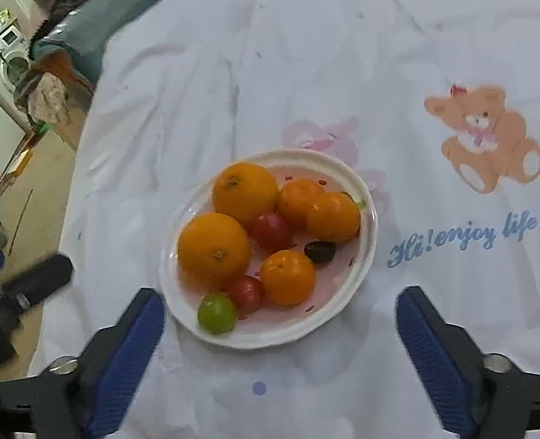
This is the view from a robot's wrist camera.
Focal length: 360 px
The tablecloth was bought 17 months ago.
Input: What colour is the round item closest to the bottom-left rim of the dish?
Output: Green
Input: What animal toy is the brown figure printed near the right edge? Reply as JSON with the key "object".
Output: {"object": "teddy bear"}
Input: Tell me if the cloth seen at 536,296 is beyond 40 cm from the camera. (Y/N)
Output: N
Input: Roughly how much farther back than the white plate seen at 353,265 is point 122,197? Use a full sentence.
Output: Taking the white plate seen at 353,265 as the reference, point 122,197 is farther away by 13.7 cm.
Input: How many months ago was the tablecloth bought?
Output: The tablecloth was bought 17 months ago.
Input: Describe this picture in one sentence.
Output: A gripper's camera looks down at a white oval plate of assorted round fruits on a pale tablecloth printed with a teddy bear and blue writing.
